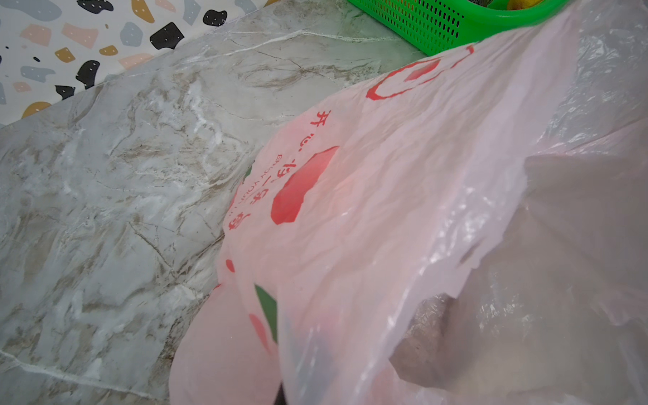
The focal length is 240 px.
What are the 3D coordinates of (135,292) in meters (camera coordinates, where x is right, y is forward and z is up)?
(-0.208, 0.254, -0.093)

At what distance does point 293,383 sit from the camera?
0.064m

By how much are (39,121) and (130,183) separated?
0.228m

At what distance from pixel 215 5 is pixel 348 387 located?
2.002ft

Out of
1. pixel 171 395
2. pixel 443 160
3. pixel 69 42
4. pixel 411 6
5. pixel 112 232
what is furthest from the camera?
pixel 69 42

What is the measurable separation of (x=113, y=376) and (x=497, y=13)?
1.731 ft

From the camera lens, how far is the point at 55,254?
27.6 cm

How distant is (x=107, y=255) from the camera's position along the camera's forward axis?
0.273 meters

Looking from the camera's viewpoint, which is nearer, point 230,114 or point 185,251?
point 185,251

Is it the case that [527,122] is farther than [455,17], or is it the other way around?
[455,17]

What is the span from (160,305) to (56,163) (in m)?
0.279

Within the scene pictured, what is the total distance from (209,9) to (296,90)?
0.884 feet

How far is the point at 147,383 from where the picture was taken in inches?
8.58

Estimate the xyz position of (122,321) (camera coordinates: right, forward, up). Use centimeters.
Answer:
(-21.3, 24.2, -11.7)

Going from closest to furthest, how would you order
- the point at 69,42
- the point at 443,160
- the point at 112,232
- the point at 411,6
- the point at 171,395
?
the point at 443,160 → the point at 171,395 → the point at 112,232 → the point at 411,6 → the point at 69,42

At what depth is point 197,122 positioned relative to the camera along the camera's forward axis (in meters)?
0.357

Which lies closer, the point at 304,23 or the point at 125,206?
the point at 125,206

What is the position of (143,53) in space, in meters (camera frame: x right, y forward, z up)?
(-0.340, 0.445, 0.262)

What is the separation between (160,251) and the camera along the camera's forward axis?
0.273m

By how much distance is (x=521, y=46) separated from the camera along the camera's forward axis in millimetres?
80

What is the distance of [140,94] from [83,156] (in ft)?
0.408

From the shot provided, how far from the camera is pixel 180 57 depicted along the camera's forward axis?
425 millimetres

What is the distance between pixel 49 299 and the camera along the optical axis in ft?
0.833
